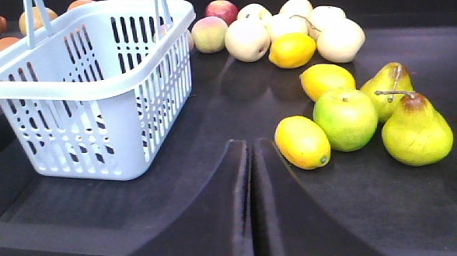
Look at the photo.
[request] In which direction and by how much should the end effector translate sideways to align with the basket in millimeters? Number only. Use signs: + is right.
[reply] -186
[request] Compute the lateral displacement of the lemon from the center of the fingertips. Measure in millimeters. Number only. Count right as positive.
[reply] 67
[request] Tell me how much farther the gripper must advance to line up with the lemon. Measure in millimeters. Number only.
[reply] 293
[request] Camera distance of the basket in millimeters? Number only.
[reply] 437
